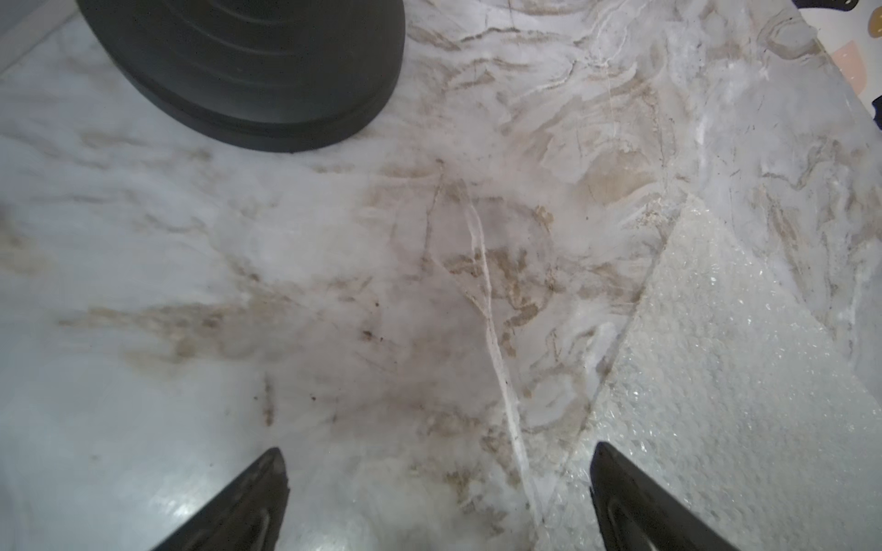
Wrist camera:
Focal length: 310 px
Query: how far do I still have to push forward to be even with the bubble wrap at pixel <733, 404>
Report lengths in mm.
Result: 80
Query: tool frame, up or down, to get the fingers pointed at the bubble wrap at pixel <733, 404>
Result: down
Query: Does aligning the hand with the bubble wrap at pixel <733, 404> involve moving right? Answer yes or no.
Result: Yes.
